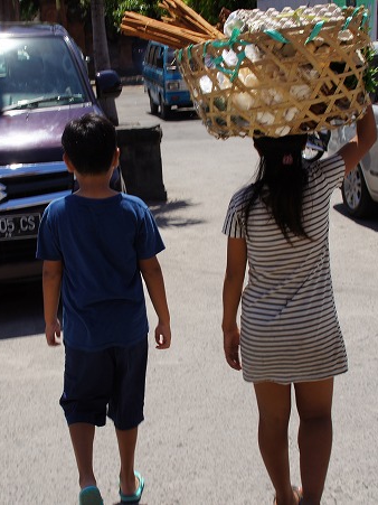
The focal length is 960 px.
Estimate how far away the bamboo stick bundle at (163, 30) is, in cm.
349.4
